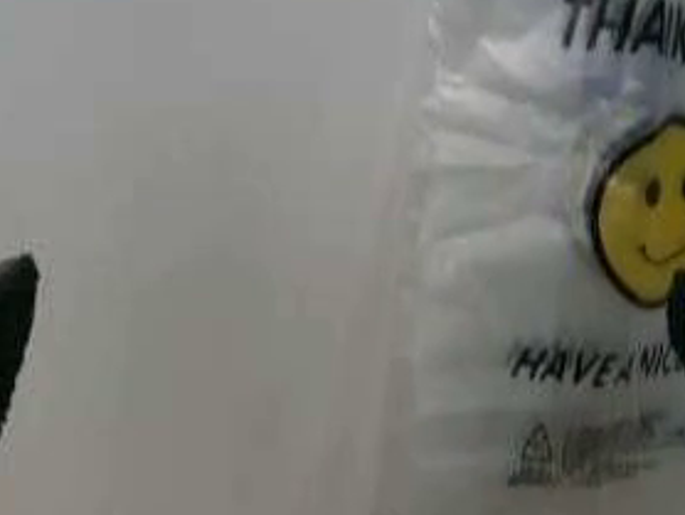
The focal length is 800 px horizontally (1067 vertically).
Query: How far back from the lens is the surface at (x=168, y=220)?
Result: The camera is 0.481 m from the surface at (x=168, y=220).
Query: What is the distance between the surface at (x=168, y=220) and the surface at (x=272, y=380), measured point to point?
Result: About 0.100 m apart.
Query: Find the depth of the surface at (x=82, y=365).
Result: Its depth is about 0.491 m.
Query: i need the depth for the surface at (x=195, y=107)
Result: Somewhere near 0.471 m.
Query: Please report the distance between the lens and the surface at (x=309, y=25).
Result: 0.471 m.
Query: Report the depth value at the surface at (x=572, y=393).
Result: Roughly 0.483 m from the viewpoint.
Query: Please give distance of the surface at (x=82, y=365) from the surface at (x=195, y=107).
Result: About 0.141 m, straight-line.
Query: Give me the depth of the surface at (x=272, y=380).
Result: Around 0.506 m.
